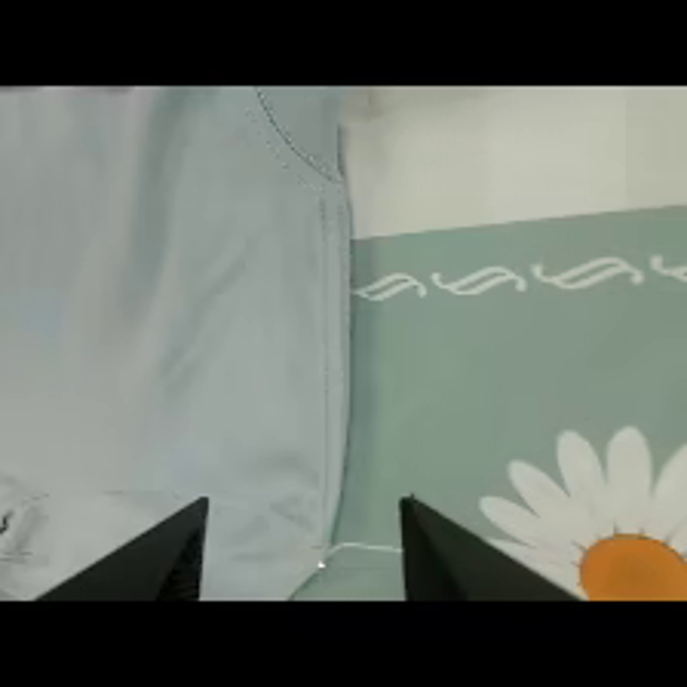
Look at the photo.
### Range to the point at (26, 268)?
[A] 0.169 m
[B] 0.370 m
B

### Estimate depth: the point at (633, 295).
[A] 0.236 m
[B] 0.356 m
A

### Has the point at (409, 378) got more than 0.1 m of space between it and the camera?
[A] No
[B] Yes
B

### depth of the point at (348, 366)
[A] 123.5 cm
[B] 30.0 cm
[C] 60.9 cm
B

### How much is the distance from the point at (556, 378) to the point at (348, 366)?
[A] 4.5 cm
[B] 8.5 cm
B

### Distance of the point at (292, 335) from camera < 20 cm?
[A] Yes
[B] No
B

